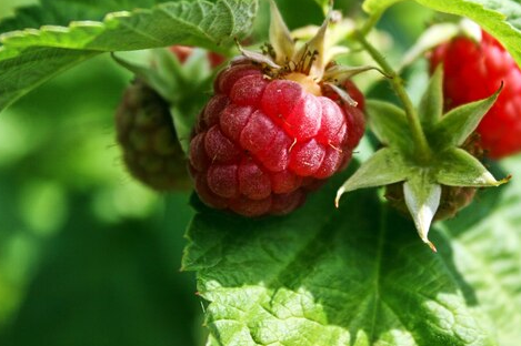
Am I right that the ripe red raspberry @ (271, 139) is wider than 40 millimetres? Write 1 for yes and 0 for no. 0
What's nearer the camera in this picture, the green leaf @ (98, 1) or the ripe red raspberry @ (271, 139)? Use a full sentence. Of the two, the green leaf @ (98, 1) and the ripe red raspberry @ (271, 139), the one nearest the camera is the ripe red raspberry.
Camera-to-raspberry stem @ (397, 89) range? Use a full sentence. The range from the camera to the raspberry stem @ (397, 89) is 159 millimetres.
